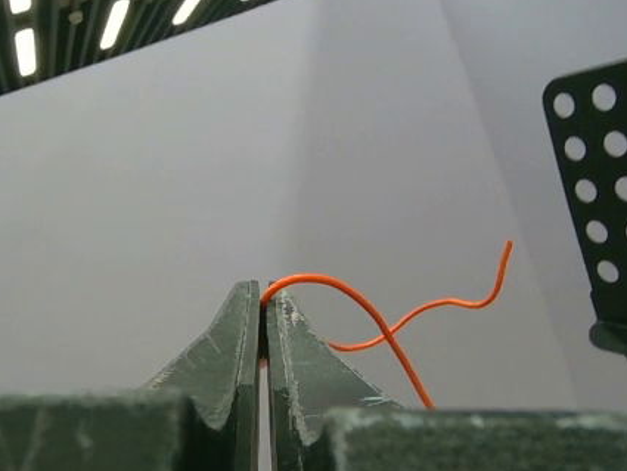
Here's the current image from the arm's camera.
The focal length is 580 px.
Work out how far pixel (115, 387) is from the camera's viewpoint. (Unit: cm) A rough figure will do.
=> about 73 centimetres
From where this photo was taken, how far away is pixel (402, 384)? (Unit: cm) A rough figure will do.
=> about 92 centimetres
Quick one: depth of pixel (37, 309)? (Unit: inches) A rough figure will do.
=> about 27 inches
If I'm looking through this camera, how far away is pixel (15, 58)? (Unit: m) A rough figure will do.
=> about 3.70 metres
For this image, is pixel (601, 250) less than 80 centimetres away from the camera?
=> yes
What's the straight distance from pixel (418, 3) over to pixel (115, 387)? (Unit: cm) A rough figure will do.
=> about 71 centimetres
